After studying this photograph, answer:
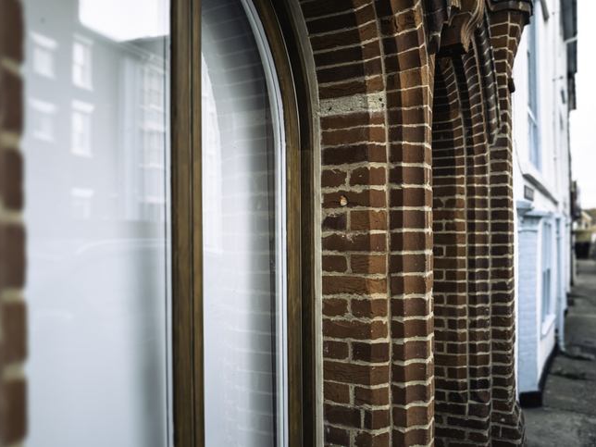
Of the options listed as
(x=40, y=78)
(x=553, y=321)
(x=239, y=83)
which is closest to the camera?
(x=40, y=78)

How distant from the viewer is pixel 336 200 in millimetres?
2260

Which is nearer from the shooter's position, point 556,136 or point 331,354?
point 331,354

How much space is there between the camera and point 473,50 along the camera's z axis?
357 cm

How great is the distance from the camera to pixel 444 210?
389 centimetres

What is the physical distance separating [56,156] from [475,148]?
142 inches

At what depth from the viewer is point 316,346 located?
90.1 inches

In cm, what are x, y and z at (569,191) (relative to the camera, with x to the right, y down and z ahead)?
(1107, -132, 1891)

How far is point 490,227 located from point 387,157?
2502 millimetres

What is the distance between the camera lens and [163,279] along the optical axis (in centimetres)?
142

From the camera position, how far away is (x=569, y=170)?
18810 mm

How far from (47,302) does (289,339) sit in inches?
52.2

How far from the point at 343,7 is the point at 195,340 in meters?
1.61

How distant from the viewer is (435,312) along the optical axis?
155 inches

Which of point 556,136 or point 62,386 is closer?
point 62,386

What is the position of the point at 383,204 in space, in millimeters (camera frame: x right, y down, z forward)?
(415, -90, 2224)

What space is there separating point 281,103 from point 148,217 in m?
1.09

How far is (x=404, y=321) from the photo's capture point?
2241 mm

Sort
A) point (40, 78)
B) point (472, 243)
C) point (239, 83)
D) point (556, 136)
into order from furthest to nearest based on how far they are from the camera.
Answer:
point (556, 136)
point (472, 243)
point (239, 83)
point (40, 78)

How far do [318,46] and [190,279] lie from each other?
1353 mm

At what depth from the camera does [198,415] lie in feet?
5.09

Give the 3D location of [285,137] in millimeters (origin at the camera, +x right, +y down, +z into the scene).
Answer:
(-62, -423, 2235)
